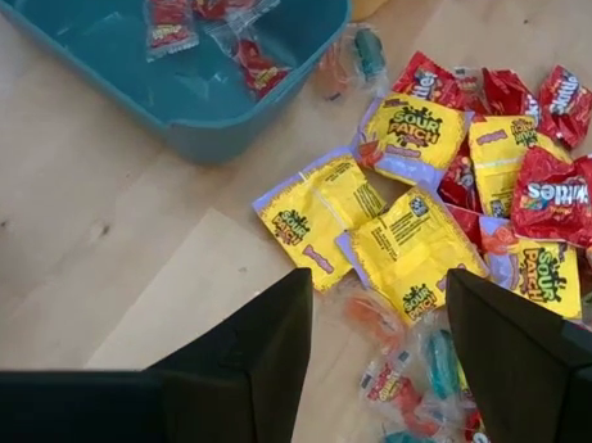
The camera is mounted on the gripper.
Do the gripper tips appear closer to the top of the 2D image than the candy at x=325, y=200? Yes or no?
No.
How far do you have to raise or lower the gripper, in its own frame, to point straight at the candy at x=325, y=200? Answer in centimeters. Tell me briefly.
You'd move 3.0 centimeters down.
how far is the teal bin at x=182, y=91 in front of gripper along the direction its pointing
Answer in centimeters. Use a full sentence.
Counting only the direction the gripper points, the teal bin at x=182, y=91 is ahead of the jaw tips by 19.6 centimeters.
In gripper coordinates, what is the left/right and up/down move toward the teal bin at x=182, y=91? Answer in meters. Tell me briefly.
The gripper should go 0.121 meters left and 0.039 meters up.
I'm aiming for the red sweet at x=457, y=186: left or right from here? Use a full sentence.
The side of the gripper that the red sweet at x=457, y=186 is on is the right.
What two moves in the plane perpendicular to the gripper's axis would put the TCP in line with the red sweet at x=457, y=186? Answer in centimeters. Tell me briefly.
It's 7.0 centimeters right and 2.7 centimeters down.
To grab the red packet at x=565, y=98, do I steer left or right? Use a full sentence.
To grasp the red packet at x=565, y=98, the jaws have to slide right.
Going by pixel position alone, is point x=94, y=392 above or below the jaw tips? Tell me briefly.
Point x=94, y=392 appears below the jaw tips in the 2D image.
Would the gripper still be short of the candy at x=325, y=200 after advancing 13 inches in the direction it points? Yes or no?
no
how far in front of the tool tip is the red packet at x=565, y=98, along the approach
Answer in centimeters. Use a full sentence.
Looking down the gripper's axis, the fingertips are behind the red packet at x=565, y=98 by 29.1 centimeters.
